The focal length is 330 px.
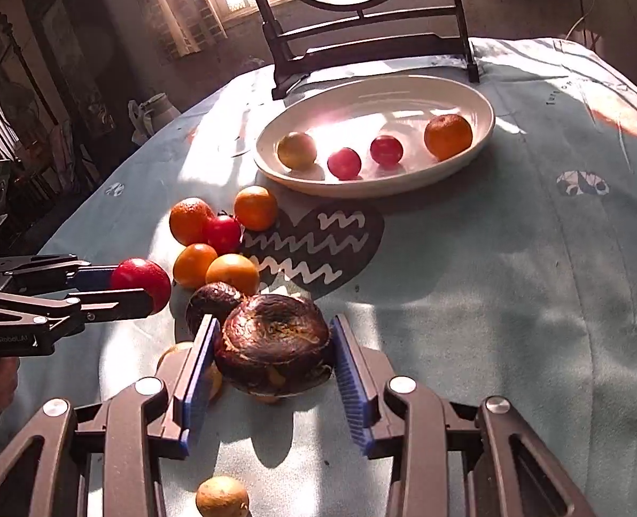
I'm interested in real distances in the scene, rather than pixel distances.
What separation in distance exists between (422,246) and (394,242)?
0.83 inches

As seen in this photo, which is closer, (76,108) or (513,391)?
(513,391)

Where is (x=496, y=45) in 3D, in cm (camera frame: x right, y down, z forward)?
(37.8, -41.6, 49.1)

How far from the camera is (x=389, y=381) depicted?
3.28 inches

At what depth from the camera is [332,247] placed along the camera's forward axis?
0.822ft

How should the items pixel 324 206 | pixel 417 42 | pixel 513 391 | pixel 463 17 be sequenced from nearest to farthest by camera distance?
1. pixel 513 391
2. pixel 324 206
3. pixel 463 17
4. pixel 417 42

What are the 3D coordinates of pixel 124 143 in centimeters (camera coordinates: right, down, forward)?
(-105.4, -63.0, 149.6)

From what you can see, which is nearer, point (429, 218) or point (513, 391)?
point (513, 391)

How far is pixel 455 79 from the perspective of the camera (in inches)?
16.94

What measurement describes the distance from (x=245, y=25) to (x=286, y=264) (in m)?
1.257

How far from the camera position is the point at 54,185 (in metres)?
2.094

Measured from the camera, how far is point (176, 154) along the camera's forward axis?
1.544ft

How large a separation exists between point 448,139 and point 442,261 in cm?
11.3

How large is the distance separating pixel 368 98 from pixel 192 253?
1.013 ft

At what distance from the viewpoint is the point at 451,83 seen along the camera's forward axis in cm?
33.3

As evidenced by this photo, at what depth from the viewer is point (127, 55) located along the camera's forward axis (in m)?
1.263

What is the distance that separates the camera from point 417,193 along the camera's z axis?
0.263 m

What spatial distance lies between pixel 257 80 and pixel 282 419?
0.736 metres

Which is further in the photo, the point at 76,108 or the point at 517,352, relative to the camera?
the point at 76,108

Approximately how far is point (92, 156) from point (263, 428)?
216.7 centimetres

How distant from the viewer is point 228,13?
3.391 ft

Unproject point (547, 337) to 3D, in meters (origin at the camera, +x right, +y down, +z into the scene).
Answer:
(0.129, 0.045, 0.148)

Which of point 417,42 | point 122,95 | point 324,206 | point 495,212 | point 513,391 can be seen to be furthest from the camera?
point 122,95
